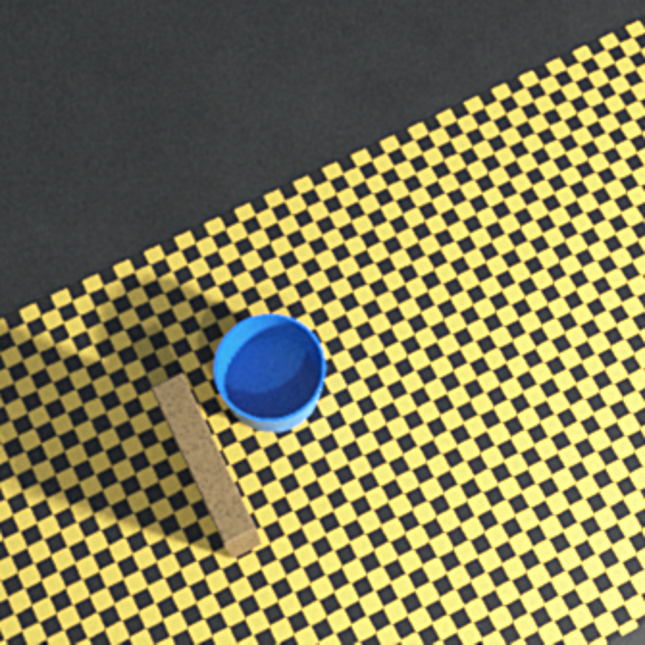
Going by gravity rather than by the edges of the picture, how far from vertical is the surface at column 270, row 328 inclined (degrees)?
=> About 5°
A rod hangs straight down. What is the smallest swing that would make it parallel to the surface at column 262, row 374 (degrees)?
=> About 90°
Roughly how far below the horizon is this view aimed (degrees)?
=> About 73°
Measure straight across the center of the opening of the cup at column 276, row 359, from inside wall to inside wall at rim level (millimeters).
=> About 54 millimetres
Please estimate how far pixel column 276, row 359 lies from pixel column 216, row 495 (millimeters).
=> About 102 millimetres
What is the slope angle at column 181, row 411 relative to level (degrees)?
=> About 0°
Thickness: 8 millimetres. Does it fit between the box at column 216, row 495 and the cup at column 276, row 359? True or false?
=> True
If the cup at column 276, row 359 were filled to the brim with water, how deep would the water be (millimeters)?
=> About 31 millimetres
